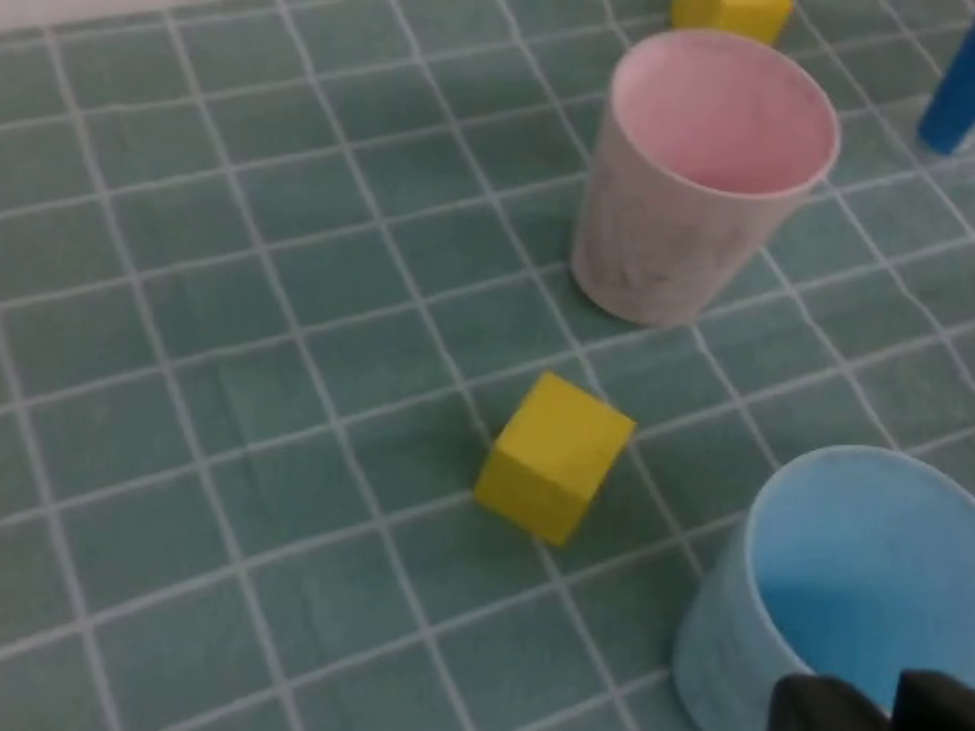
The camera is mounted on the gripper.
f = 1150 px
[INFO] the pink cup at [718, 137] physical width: 68 mm
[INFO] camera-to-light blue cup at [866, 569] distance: 339 mm
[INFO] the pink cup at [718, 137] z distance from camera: 416 mm
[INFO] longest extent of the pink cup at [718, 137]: 102 mm
